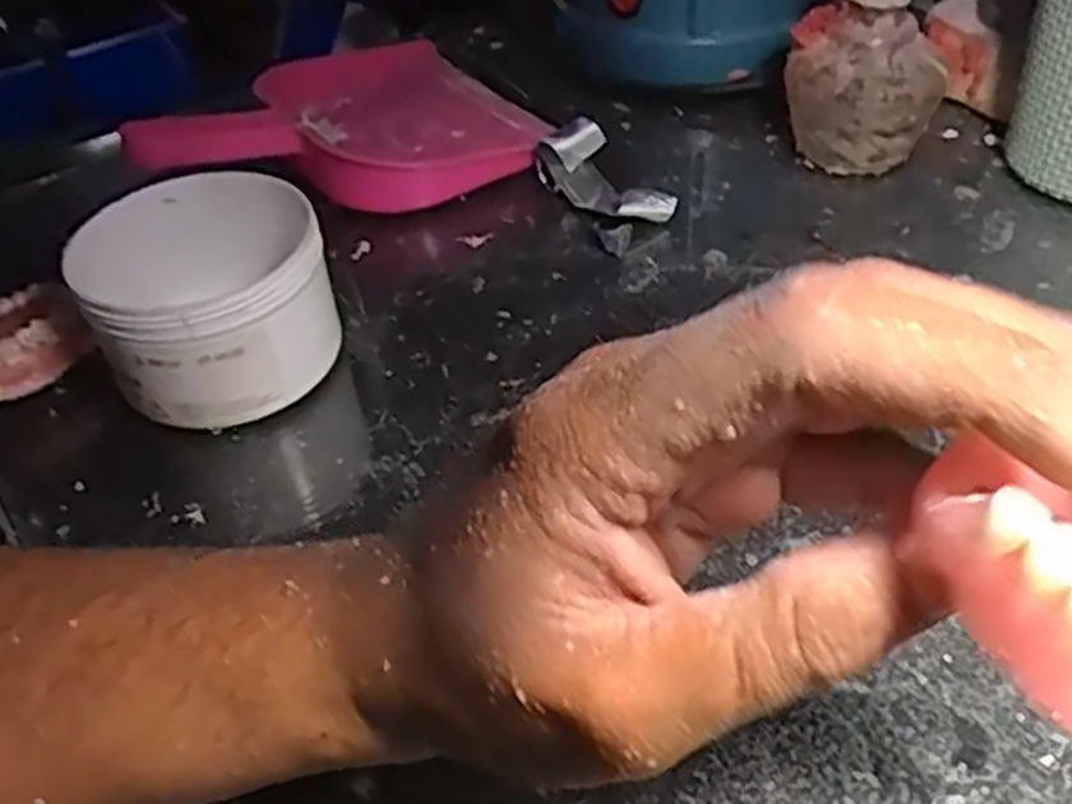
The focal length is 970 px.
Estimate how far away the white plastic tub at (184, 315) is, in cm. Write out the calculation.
Edges: (62, 276), (329, 276)
True span ~ 10.6 cm
Apparent span = 329 - 62 = 267 px
Distance from the camera = focal length * true span / apparent span = 970 * 10.6 / 267 = 38.5 cm
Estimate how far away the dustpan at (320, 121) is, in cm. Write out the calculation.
Edges: (141, 165), (520, 107)
True span ~ 20.4 cm
Apparent span = sqrt((520 - 141)**2 + (165 - 107)**2) = 383 px
Distance from the camera = focal length * true span / apparent span = 970 * 20.4 / 383 = 51.7 cm
